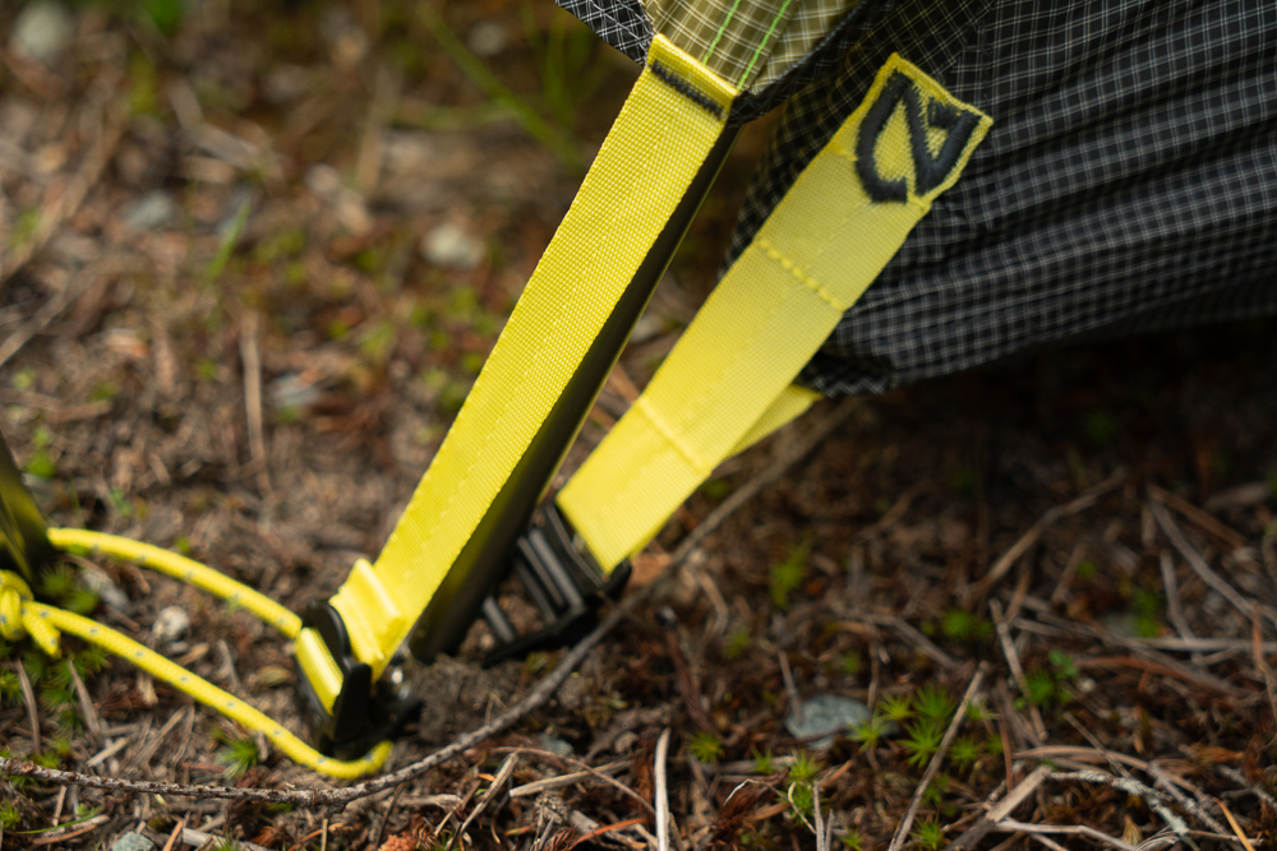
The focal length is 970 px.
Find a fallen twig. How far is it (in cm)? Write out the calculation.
Pixel: (1042, 528)
Edge pixels: (967, 591), (1123, 470)
Apparent span = √((1123 - 967)² + (591 - 470)²) = 197 px
True span ≈ 5.4 cm
Depth = focal length · true span / apparent span = 970 · 5.4 / 197 = 26.6 cm
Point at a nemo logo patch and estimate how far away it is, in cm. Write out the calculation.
Pixel: (912, 135)
Edge pixels: (902, 203), (921, 72)
Apparent span = √((921 - 902)² + (203 - 72)²) = 132 px
True span ≈ 2.5 cm
Depth = focal length · true span / apparent span = 970 · 2.5 / 132 = 18.4 cm
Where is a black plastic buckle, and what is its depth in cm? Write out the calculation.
Pixel: (553, 588)
Edge pixels: (494, 664), (576, 544)
Apparent span = √((576 - 494)² + (664 - 544)²) = 145 px
True span ≈ 3.4 cm
Depth = focal length · true span / apparent span = 970 · 3.4 / 145 = 22.7 cm
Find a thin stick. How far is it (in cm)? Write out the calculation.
Pixel: (254, 398)
Edge pixels: (247, 311), (262, 495)
Apparent span = √((262 - 247)² + (495 - 311)²) = 185 px
True span ≈ 5.3 cm
Depth = focal length · true span / apparent span = 970 · 5.3 / 185 = 27.8 cm
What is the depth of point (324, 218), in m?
0.314
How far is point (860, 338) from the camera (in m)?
0.201
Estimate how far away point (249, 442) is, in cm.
26.9
